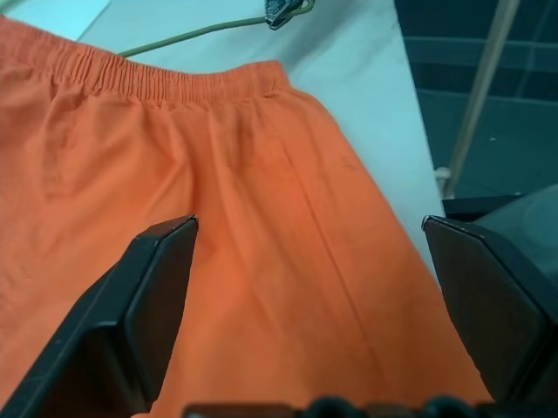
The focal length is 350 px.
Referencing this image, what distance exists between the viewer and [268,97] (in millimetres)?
246

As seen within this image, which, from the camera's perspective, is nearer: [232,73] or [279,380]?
[279,380]

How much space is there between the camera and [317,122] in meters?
0.22

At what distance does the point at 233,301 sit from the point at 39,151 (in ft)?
0.51

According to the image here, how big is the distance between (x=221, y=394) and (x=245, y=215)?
84 mm

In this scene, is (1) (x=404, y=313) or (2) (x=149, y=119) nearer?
(1) (x=404, y=313)

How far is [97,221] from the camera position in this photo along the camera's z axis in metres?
0.19

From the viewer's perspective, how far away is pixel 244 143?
0.22 m

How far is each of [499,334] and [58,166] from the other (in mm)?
232

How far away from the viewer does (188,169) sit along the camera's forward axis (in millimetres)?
202

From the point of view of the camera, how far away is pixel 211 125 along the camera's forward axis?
219 millimetres

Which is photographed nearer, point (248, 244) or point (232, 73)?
point (248, 244)

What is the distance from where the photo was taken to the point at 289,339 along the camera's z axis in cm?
14.9

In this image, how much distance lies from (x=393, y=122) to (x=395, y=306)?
0.438 feet

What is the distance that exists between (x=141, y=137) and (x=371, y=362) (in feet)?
0.59

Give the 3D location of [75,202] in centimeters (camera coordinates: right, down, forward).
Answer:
(-11.6, -0.4, 19.5)

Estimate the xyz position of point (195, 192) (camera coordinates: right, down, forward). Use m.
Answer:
(-0.047, -0.010, 0.197)

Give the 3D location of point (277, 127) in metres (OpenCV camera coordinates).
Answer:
(-0.001, -0.053, 0.220)

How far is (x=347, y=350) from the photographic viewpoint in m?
0.14

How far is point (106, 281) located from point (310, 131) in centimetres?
16.8

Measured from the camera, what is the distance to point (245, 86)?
24.9 cm
